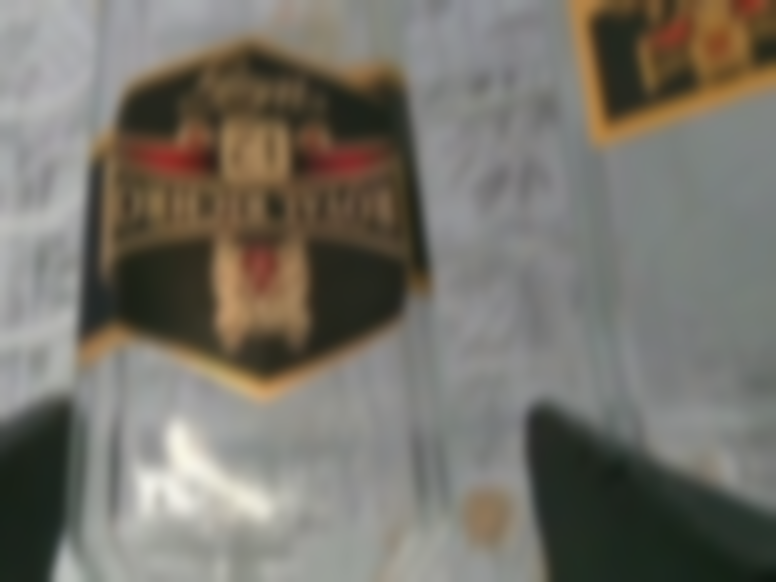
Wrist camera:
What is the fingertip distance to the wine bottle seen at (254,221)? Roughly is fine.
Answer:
4 cm
